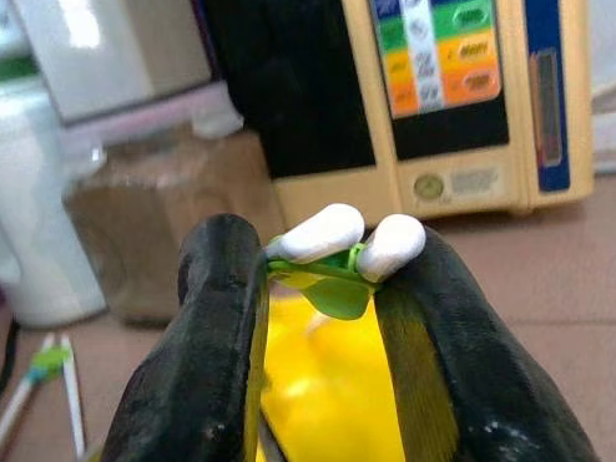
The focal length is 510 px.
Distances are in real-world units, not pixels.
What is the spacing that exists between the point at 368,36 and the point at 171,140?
138 millimetres

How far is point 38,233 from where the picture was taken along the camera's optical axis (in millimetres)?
351

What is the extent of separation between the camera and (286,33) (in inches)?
13.02

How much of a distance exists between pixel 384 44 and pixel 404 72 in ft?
0.071

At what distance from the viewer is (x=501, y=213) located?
380mm

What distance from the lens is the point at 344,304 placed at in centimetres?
10.0

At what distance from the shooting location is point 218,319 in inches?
2.57

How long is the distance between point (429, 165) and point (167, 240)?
17.6cm

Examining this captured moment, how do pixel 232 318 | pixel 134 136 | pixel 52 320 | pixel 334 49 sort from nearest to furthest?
pixel 232 318, pixel 134 136, pixel 334 49, pixel 52 320

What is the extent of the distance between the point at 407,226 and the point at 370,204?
10.88 inches

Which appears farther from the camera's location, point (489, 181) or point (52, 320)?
point (52, 320)

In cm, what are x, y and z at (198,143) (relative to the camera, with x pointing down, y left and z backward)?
(-5.2, 6.5, -29.9)

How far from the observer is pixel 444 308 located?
0.231 feet

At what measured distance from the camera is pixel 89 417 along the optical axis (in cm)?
27.2

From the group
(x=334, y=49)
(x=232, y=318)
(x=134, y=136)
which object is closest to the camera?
(x=232, y=318)

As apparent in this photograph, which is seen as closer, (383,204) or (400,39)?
(400,39)

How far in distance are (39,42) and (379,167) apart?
0.753 ft

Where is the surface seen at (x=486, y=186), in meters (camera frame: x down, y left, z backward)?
(-0.030, -0.117, -0.332)

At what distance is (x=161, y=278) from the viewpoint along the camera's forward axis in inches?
12.41

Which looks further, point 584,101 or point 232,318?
point 584,101

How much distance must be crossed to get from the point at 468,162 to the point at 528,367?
28.5 cm

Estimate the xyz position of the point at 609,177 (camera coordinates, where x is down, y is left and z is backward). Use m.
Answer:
(-0.042, -0.234, -0.395)

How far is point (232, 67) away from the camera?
35.4 centimetres
